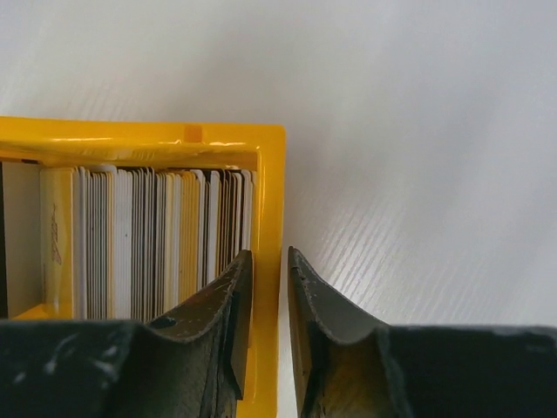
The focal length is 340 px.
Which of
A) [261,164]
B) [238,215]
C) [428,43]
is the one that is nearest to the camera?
[261,164]

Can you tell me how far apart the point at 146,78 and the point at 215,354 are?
186 mm

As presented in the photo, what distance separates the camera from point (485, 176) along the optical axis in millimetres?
199

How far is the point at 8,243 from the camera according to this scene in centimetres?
17.6

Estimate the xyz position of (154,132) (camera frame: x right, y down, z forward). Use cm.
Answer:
(-4.7, -2.9, 13.1)

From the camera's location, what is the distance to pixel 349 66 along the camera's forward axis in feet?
0.653

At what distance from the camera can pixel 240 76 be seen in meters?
0.203

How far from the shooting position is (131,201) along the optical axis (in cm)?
17.5

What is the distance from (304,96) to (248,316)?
0.130 meters

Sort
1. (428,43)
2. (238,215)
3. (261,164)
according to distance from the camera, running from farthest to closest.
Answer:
(428,43) > (238,215) > (261,164)

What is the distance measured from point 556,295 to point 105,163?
0.267 m

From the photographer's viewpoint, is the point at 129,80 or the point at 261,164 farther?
the point at 129,80

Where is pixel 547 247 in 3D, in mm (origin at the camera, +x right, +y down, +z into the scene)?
(160, 23, 200)

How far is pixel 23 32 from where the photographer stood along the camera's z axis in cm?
20.8

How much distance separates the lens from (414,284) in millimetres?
205

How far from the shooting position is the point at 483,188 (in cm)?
19.9

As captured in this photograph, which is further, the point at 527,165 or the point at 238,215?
the point at 527,165

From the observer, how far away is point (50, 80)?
0.687 feet

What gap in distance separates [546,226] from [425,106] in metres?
0.100

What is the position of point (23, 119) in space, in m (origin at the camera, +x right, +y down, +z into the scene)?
(-0.098, -0.034, 0.130)

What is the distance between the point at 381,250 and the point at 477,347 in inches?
7.01

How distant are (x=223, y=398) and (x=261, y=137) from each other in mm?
89

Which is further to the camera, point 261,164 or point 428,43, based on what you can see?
point 428,43
